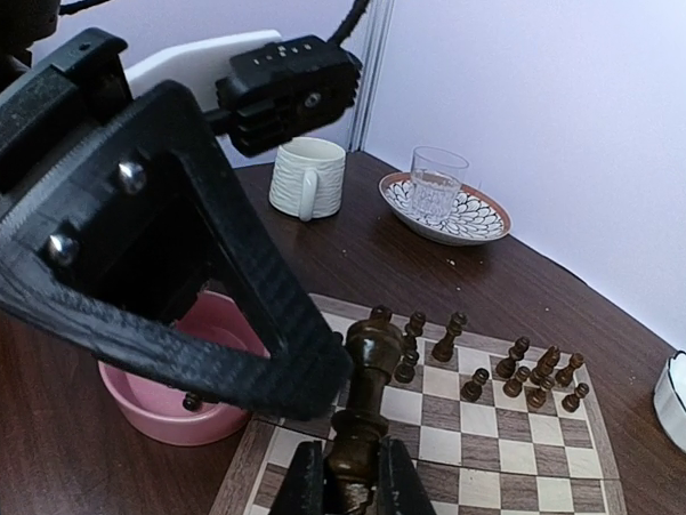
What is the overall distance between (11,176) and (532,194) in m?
0.65

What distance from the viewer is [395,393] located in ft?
0.90

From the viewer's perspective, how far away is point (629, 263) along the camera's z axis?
18.66 inches

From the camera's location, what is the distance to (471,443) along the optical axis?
24.3 cm

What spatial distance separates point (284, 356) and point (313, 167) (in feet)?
1.38

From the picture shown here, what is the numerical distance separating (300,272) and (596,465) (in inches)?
13.50

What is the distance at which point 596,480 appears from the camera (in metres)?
0.22

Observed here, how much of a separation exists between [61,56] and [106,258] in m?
0.05

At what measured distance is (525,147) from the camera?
0.57m

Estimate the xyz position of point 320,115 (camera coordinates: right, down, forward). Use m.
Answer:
(-0.009, -0.056, 0.145)

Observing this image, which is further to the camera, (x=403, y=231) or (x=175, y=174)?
(x=403, y=231)

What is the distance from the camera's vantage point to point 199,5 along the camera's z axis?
18.94 inches

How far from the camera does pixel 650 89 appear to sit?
0.39 m

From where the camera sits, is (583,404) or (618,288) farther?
(618,288)

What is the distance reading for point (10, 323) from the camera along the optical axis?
0.27 metres

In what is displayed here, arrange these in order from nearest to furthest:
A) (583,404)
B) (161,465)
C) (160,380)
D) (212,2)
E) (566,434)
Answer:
(160,380) → (161,465) → (566,434) → (583,404) → (212,2)

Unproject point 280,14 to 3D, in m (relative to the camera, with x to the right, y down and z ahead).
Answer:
(-0.109, -0.423, 0.578)

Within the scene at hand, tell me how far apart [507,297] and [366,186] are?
1.003ft

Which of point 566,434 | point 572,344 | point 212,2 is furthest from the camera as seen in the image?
point 212,2

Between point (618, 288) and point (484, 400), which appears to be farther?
point (618, 288)

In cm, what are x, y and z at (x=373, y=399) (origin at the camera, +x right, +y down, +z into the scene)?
(0.8, 3.7, 9.7)

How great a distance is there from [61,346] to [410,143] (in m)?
0.68

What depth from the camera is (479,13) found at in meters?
0.55
